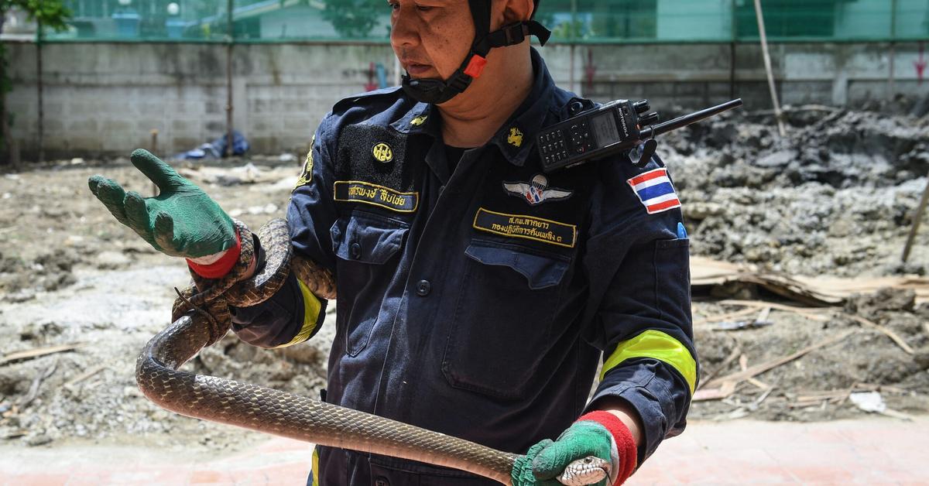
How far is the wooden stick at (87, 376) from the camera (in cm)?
520.7
